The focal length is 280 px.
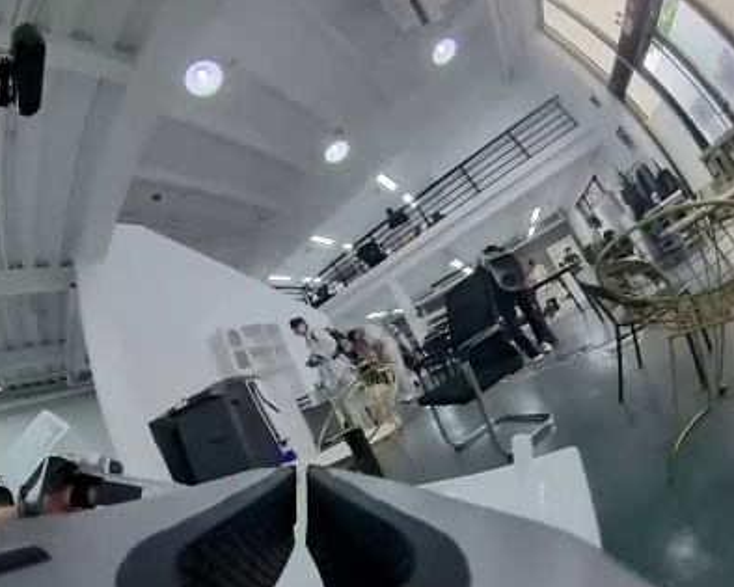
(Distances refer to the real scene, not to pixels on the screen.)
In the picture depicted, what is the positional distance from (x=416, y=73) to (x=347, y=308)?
550.6cm

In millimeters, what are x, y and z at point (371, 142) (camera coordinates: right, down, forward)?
(212, -3652, 6567)

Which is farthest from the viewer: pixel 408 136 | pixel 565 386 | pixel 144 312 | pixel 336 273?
pixel 336 273

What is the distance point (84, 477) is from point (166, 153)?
18.948 ft

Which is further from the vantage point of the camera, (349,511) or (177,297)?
(177,297)

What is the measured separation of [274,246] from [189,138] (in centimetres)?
378.3

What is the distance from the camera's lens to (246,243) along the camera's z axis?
7.498 meters

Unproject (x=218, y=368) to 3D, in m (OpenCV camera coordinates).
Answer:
(-1.653, 0.832, 2.787)

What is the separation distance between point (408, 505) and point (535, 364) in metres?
3.389

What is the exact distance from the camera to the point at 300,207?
7.131m

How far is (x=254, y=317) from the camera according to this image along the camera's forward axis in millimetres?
3716

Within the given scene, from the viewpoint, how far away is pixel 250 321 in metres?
3.621

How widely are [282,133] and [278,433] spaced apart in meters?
5.611

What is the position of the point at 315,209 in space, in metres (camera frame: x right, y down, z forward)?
(-1.267, -2.187, 7.101)

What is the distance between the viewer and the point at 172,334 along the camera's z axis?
2.468 meters

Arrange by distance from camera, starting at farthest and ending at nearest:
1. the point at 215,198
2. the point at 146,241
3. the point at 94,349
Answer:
the point at 215,198 → the point at 146,241 → the point at 94,349

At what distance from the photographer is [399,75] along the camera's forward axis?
17.229 ft

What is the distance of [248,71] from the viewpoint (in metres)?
3.787

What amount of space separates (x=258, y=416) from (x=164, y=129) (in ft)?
16.164

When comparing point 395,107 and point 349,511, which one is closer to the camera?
point 349,511

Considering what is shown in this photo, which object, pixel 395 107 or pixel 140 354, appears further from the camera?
pixel 395 107

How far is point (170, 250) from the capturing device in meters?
3.045

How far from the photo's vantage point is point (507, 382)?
269.9 centimetres
